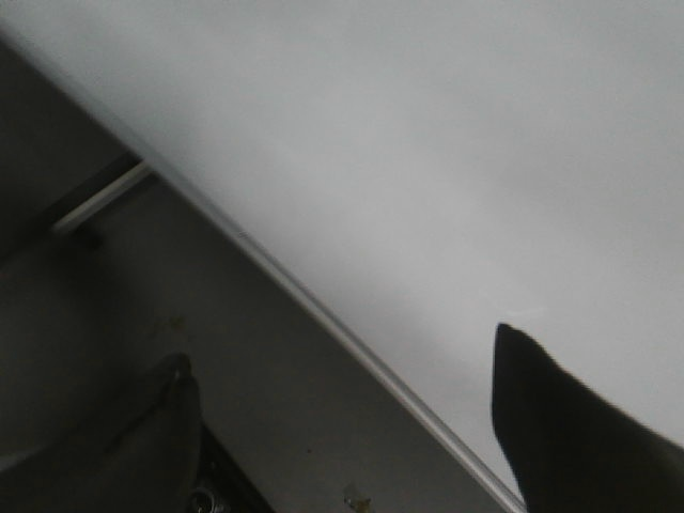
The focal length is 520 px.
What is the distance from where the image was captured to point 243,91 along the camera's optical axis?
0.430 metres

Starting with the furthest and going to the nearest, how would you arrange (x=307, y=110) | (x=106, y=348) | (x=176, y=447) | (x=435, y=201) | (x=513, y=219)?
(x=106, y=348)
(x=307, y=110)
(x=435, y=201)
(x=513, y=219)
(x=176, y=447)

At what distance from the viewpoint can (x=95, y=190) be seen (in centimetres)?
120.5

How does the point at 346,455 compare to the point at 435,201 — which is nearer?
the point at 435,201

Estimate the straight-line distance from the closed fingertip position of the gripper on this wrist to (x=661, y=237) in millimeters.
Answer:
229

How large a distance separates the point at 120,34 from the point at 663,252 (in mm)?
479

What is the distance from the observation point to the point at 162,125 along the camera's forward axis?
0.509m

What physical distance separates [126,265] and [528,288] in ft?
3.514

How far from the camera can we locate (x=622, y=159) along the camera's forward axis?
27.4cm

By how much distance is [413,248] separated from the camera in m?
0.375

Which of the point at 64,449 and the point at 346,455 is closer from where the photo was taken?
the point at 64,449

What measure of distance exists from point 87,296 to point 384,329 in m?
0.969

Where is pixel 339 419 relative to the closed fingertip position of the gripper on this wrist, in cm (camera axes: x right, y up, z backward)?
(-0.1, -32.6, -96.0)

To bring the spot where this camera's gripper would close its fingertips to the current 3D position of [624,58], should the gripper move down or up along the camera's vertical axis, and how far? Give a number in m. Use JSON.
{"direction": "up", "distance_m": 0.123}

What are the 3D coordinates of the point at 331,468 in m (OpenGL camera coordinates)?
(-0.013, -0.443, -1.045)

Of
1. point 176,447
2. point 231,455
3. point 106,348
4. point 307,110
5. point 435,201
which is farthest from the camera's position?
point 106,348

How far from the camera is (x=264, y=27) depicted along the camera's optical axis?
0.395 m

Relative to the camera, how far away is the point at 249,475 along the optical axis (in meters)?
1.018

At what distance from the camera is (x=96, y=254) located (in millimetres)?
1225

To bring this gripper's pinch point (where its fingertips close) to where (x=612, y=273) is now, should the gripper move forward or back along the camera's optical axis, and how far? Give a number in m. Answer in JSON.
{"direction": "forward", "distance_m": 0.178}

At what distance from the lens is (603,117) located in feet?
0.897

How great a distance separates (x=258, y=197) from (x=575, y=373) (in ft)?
0.921

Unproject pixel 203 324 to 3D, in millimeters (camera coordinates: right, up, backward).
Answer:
(-295, -175, -1153)

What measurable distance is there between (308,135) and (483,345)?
201 millimetres

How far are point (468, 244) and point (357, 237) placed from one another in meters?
0.091

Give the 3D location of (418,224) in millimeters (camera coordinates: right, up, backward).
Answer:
(56, 13, -366)
